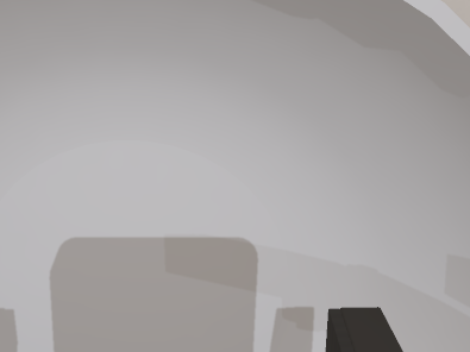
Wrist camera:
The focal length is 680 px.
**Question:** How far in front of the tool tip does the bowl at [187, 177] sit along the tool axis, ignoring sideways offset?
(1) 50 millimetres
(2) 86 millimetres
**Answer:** 1

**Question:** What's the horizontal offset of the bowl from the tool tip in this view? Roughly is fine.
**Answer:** Right 7 millimetres.

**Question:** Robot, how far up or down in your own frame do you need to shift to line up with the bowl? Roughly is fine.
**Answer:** Up 10 millimetres.

